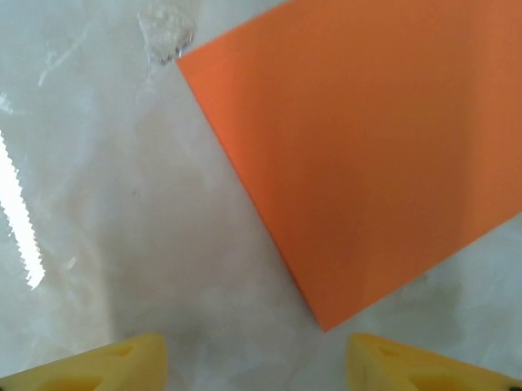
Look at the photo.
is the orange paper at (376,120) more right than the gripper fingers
Yes
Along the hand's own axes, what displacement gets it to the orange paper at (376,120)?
Right: 0.036 m, up: 0.052 m, forward: 0.039 m
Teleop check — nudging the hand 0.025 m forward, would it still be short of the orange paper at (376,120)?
Yes
